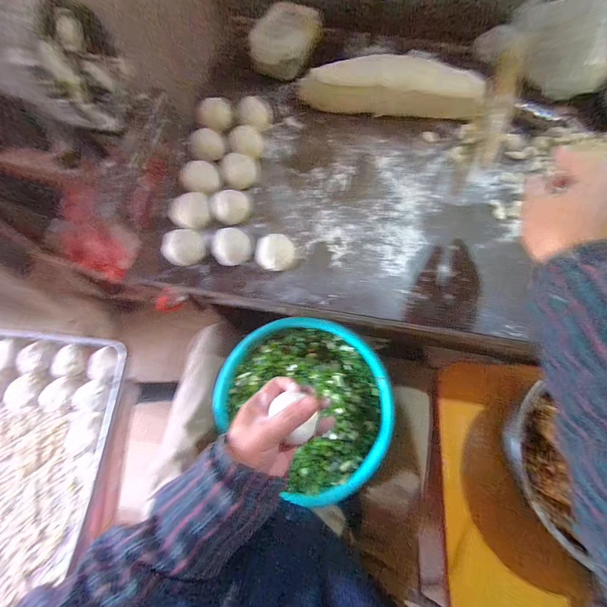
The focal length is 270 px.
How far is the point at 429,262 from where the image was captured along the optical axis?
0.405 meters

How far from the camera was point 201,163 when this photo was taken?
39.7cm

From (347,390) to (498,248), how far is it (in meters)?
0.322

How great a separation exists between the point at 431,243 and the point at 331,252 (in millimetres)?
154

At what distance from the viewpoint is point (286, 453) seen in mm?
273

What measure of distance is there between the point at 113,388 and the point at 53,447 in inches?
7.14

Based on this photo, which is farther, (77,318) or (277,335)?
(77,318)

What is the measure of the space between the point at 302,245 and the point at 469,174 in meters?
0.308

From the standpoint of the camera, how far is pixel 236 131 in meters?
0.431

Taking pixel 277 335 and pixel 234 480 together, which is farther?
pixel 277 335

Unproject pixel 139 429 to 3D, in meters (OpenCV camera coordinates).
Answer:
(-0.424, 0.324, 0.704)

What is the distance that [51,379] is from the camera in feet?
1.985

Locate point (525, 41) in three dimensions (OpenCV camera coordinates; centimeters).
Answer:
(40.1, -47.4, 49.4)

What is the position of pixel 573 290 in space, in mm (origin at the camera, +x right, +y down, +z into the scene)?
(224, -11, 226)

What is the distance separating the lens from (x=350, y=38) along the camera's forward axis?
52.7cm

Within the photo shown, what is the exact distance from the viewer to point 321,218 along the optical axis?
1.392 feet

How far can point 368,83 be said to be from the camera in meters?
0.435

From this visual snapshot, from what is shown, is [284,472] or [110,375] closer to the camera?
[284,472]

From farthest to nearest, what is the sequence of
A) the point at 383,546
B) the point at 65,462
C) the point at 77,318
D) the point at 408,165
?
the point at 77,318, the point at 65,462, the point at 408,165, the point at 383,546

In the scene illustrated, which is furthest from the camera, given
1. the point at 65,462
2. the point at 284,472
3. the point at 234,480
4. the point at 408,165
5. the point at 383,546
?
the point at 65,462

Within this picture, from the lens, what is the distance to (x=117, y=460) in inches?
24.97

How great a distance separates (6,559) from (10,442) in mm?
214

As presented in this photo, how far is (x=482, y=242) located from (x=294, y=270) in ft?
0.965
